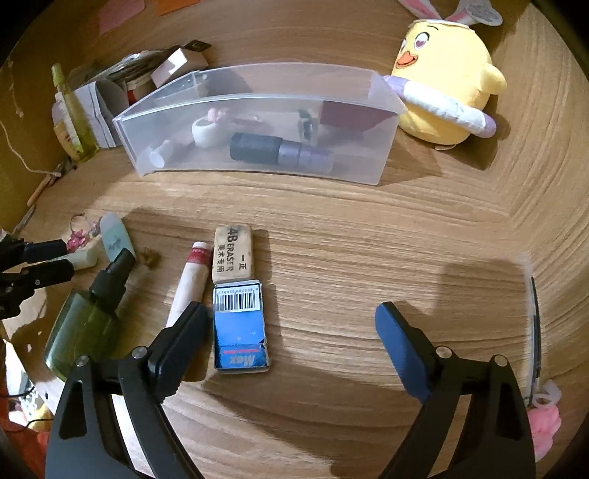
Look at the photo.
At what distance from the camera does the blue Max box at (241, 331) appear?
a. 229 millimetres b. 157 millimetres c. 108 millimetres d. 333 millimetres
c
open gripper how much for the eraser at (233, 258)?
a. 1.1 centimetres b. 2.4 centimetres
b
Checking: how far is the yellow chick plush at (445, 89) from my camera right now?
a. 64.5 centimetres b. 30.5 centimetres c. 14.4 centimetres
c
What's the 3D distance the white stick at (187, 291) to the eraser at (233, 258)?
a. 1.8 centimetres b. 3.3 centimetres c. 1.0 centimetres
b
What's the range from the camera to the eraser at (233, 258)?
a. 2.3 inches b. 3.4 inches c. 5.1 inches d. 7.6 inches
c
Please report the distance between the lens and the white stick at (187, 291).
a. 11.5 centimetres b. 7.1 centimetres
a
